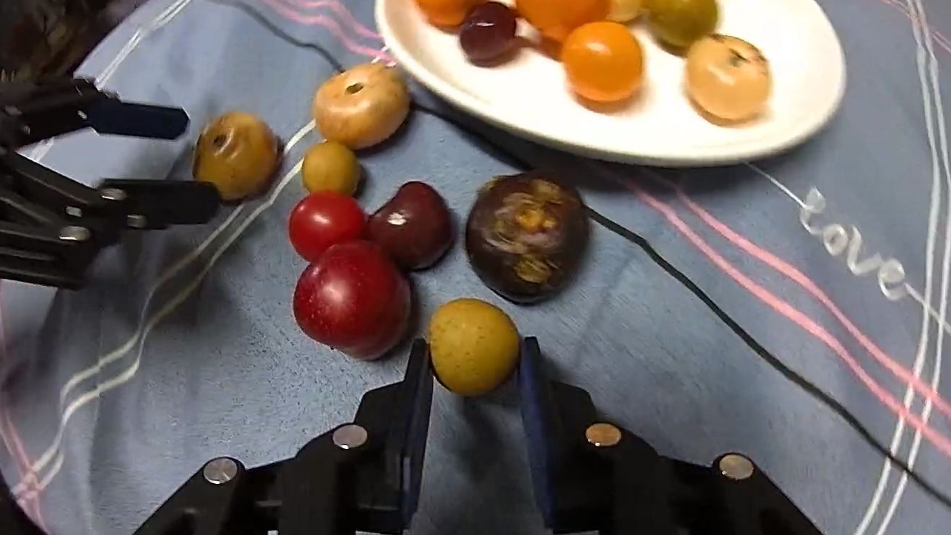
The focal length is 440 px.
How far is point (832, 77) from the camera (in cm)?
15.0
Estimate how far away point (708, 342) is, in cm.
13.7
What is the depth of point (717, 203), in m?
0.161
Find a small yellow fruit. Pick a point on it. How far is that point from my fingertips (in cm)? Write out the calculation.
Where the fingertips would meet: pixel (482, 362), depth ≈ 12.9 cm
Small yellow fruit: pixel (474, 346), depth ≈ 11.0 cm
Forward = object depth − fingertip depth = 11.0 − 12.9 = -1.9 cm
Right of the fingertips ≈ -0.2 cm
Down from the fingertips ≈ -1.0 cm
Distance = √(forward² + right² + down²) = √((-1.9)² + (-0.2)² + (-1.0)²) = 2.2 cm
